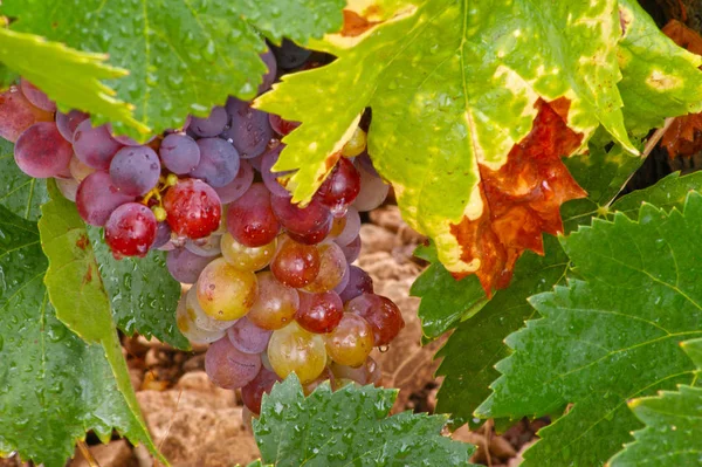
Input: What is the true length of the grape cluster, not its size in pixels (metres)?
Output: Looks like 0.137m.
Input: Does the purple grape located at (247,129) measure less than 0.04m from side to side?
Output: yes
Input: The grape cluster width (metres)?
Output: Around 0.089m across.
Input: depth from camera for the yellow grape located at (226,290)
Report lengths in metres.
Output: The camera is 0.392m from the yellow grape located at (226,290).
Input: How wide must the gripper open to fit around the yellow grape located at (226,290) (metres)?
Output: I'd say 0.019m.
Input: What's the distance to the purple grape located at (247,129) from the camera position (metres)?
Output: Depth: 0.368m.
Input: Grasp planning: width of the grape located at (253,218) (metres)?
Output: I'd say 0.019m.
